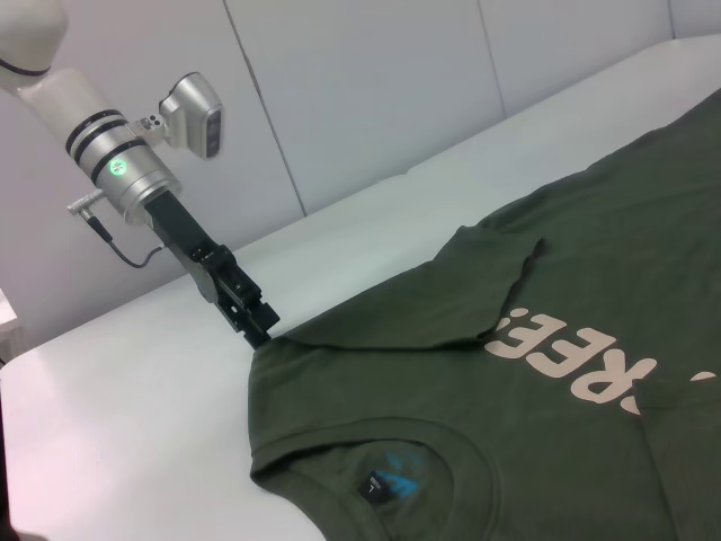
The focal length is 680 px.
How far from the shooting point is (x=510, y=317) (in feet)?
1.649

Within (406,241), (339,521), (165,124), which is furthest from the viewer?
(406,241)

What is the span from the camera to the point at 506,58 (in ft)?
3.614

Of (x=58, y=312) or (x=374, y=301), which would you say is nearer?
(x=374, y=301)

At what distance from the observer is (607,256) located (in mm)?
540

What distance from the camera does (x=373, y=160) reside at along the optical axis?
1032mm

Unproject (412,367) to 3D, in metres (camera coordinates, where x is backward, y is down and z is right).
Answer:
(-0.482, 0.067, 0.032)

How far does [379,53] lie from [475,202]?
34.2 centimetres

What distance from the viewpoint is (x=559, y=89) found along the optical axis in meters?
1.162

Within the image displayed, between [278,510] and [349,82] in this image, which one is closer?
[278,510]

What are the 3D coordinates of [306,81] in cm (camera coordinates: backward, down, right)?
(-96.0, -26.8, -8.4)

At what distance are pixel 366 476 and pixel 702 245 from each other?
305mm

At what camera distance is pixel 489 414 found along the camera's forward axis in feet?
1.328

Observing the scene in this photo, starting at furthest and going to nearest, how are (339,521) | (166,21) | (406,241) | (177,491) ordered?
1. (166,21)
2. (406,241)
3. (177,491)
4. (339,521)

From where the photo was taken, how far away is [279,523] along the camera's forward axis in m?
0.382

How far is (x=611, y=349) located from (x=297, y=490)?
0.208 meters

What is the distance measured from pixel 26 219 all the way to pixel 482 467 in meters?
0.680

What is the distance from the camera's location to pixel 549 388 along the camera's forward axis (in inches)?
16.13

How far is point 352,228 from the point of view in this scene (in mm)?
851

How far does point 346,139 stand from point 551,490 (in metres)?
0.746

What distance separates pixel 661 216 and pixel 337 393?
311 millimetres

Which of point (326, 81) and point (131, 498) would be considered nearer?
point (131, 498)

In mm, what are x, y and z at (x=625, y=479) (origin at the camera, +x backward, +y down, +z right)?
(-324, 97, 122)
